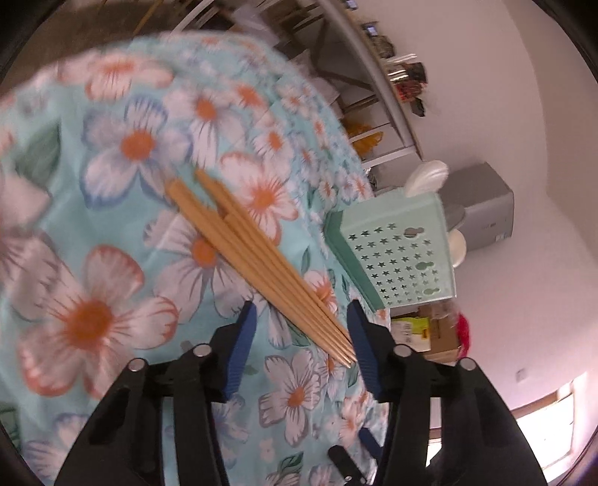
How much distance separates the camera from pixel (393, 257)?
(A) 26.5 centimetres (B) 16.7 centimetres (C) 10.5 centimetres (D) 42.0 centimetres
A
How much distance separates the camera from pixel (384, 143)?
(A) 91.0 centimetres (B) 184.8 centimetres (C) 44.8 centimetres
B
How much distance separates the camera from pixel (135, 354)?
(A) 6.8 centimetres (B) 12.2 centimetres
A
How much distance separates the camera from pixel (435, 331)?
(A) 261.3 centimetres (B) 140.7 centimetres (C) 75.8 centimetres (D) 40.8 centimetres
B
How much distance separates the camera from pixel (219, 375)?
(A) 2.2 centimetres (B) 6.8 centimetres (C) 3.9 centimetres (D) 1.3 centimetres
B
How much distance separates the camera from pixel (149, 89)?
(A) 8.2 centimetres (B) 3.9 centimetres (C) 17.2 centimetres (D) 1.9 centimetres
A
